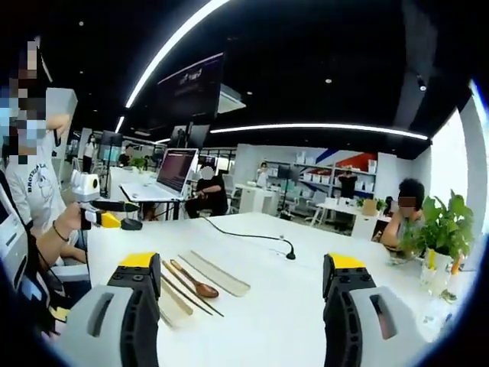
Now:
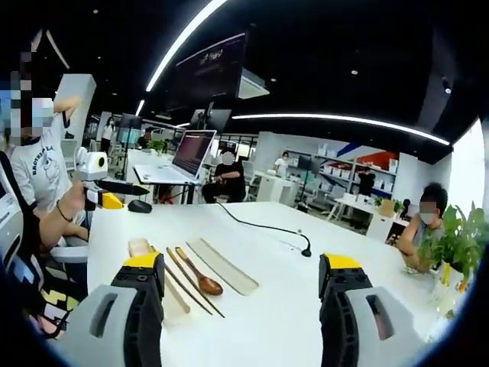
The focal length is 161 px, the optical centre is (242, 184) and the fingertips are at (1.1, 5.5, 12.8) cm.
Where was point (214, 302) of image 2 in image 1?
[212, 304]
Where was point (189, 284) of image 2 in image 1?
[187, 290]
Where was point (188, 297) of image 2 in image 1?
[187, 301]
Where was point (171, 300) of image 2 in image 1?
[173, 305]
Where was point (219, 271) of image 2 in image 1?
[213, 277]
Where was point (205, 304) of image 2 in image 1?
[204, 306]
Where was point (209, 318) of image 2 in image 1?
[209, 318]
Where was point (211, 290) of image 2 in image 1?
[208, 294]
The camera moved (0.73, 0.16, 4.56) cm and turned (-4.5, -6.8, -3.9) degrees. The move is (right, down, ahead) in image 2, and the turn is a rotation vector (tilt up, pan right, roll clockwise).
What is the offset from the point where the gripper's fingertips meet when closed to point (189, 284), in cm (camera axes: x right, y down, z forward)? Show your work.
Match in image 1: (187, 290)
Lens distortion: too large to triangulate
Estimated depth: about 27.2 cm
Right of the camera: about -10.7 cm
Down from the camera: about 20.5 cm
Offset = (right, down, depth) - fingertips = (-10.7, 20.5, 27.2) - (1.1, 5.5, 12.8) = (-11.8, 15.0, 14.4) cm
Between the fingers? no
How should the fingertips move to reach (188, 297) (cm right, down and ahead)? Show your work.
Match in image 1: (187, 301)
Lens distortion: too large to triangulate
Estimated depth: about 23.3 cm
Right of the camera: about -10.0 cm
Down from the camera: about 21.2 cm
Offset = (right, down, depth) - fingertips = (-10.0, 21.2, 23.3) - (1.1, 5.5, 12.8) = (-11.1, 15.7, 10.5) cm
Between the fingers? no
